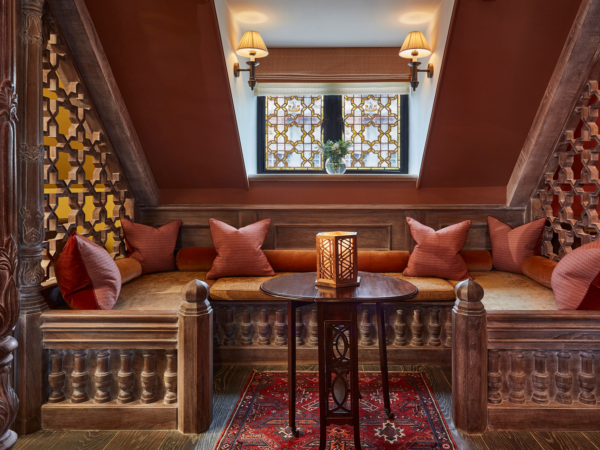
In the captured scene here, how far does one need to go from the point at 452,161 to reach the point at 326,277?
1958 millimetres

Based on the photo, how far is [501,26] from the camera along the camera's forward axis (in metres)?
2.77

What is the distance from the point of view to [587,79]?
9.28 ft

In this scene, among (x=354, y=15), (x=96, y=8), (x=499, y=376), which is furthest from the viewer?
(x=354, y=15)

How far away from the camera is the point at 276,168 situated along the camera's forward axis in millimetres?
4222

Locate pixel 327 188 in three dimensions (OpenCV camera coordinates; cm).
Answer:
(23, -31, 400)

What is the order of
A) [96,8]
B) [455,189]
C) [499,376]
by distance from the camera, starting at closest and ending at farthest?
[499,376], [96,8], [455,189]

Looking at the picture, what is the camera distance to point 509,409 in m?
2.18

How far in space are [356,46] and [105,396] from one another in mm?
3099

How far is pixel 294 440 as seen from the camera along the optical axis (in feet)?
7.09

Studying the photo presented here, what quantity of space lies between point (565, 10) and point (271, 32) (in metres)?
2.03

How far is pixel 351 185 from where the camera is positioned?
3972mm

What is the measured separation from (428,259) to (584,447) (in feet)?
5.13

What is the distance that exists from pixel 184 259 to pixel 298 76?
5.71 feet

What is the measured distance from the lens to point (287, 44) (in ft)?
12.7

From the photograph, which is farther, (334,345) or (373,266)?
(373,266)

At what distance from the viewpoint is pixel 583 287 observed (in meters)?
2.23

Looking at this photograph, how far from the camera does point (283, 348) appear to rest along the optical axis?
3123 millimetres

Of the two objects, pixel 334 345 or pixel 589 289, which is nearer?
pixel 589 289

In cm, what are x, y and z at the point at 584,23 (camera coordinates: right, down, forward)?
(158, -112, 254)

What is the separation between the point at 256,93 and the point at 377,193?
133 cm

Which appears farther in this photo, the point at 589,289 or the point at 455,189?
the point at 455,189

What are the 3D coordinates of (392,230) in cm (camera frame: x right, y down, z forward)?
(77, 4, 391)
